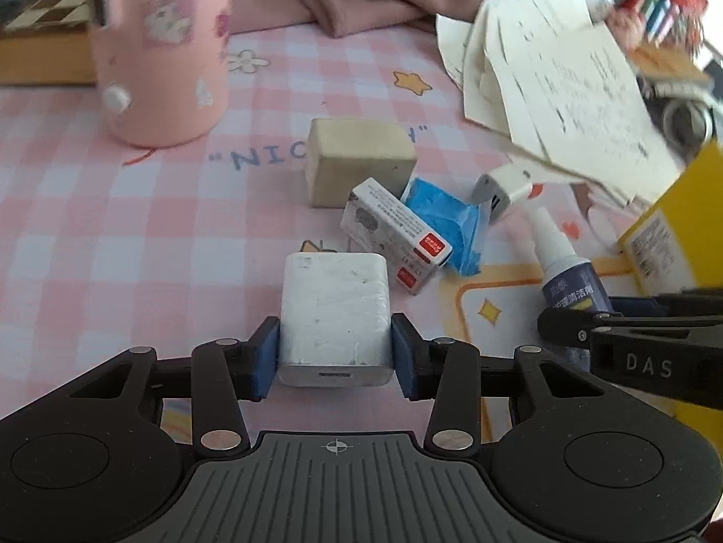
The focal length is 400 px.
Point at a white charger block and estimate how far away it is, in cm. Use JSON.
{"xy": [335, 308], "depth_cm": 13.9}
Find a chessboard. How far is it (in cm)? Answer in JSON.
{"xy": [46, 33], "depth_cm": 20.4}
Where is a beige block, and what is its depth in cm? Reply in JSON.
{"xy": [358, 168], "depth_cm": 19.6}
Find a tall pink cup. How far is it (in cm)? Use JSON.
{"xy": [160, 6], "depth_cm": 15.1}
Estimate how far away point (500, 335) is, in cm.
19.3
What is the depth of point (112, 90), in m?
0.18
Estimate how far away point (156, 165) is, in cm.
21.4
